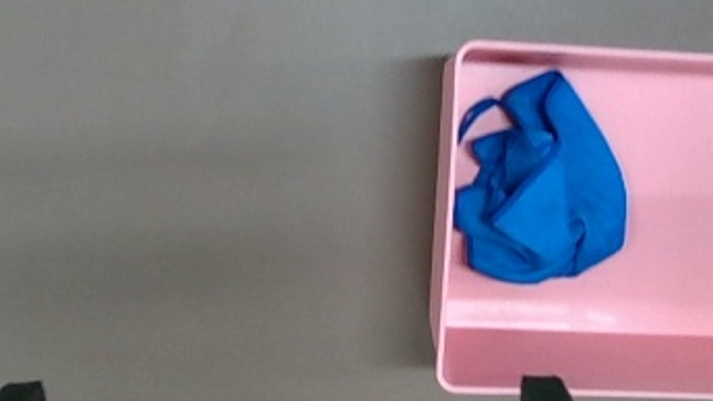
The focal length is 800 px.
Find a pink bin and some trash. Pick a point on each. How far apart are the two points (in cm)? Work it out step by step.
Pink bin: at (664, 364), depth ≈ 60.4 cm
Trash: at (546, 184), depth ≈ 59.3 cm
Gap in the image plane ≈ 16.6 cm
Depth gap = 60.4 − 59.3 = 1.1 cm
Straight-line distance = √(gap in the image plane² + depth gap²) = √(16.6² + 1.1²) = 16.6 cm
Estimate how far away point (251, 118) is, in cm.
63.0
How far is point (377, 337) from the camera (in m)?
0.649
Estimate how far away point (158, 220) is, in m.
0.635
